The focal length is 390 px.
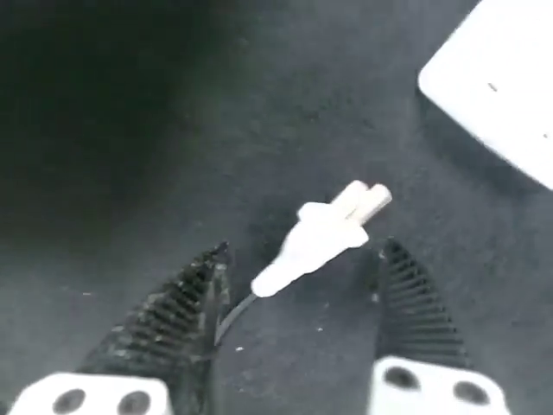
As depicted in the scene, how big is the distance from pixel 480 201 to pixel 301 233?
56mm

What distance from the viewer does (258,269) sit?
13.3 centimetres

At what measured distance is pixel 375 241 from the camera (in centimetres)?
12.8

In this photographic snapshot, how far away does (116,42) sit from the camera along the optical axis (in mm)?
106

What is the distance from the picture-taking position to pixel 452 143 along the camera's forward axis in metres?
0.115

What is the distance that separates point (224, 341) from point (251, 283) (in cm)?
2.8

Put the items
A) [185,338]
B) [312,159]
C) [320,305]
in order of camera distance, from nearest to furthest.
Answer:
[185,338] → [312,159] → [320,305]

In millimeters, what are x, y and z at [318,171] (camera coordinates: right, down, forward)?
(14, -9, 119)

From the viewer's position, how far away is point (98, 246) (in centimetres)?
13.1

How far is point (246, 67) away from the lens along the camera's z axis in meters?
0.108

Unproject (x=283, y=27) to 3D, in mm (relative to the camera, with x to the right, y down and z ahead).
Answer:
(3, -46, 104)

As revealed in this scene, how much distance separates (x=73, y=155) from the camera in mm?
119

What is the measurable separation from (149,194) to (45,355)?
82 millimetres

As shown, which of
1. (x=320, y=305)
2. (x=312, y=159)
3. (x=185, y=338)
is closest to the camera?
(x=185, y=338)

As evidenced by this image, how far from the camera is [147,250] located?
13.1cm

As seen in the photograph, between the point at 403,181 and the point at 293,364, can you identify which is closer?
the point at 403,181

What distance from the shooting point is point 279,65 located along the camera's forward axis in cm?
10.7

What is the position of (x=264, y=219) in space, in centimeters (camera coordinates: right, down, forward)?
(-0.2, 0.6, 12.5)

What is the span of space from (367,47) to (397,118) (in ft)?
0.071

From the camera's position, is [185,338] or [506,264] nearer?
[185,338]

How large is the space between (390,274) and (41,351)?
13.2cm

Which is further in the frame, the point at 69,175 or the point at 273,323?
the point at 273,323

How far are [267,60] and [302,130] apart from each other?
0.021 metres
